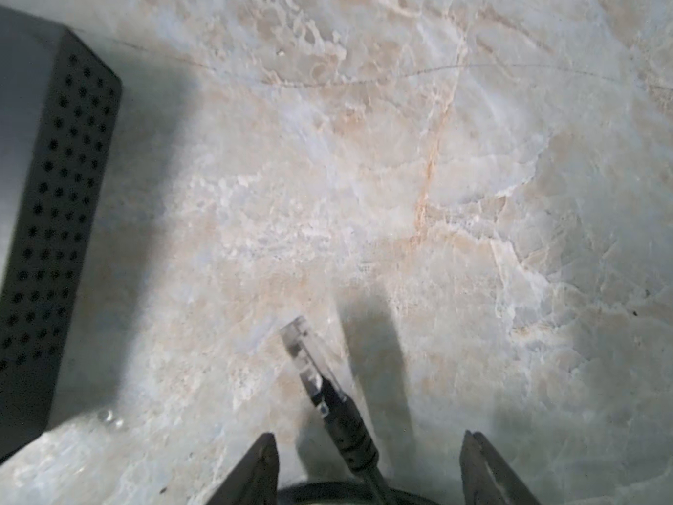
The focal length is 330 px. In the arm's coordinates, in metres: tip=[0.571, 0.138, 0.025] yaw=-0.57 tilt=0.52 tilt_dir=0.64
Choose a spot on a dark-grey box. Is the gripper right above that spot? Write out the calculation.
Dark-grey box: at (2, 97)
Going straight down, the gripper lands at: (365, 450)
Error right in the picture: about -0.085 m
Error up in the picture: about 0.086 m
Picture right, in the arm's axes = (cos(yaw), sin(yaw)) = (cos(-0.57), sin(-0.57)) = (0.842, -0.540)
Picture up, in the arm's axes = (-sin(yaw), cos(yaw)) = (0.540, 0.842)
Move = error right * picture right + error up * picture up = -0.085 * (0.842, -0.540) + 0.086 * (0.540, 0.842) = (-0.025, 0.118) m
Goal = tip + move = (0.571, 0.138) + (-0.025, 0.118) = (0.546, 0.256) m
Length of the move = sqrt((-0.025)^2 + 0.118^2) = 0.121 m
Lined up (within 0.02 m)? 0.121 >= 0.02, so no
